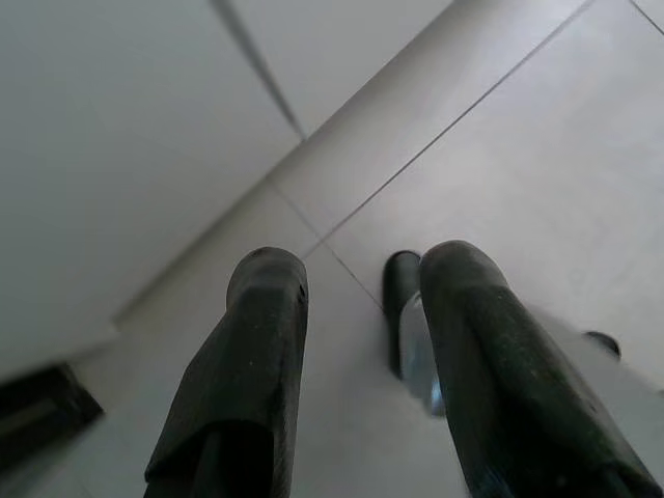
The range from the camera to point (589,241) is 23.5 inches.
Point (616,240) and point (603,148) are 5.2 inches apart.
The distance from the camera to point (444,70) comes out to 24.1 inches.
The direct distance between point (625,246) and point (589,241) works out to 1.9 inches.
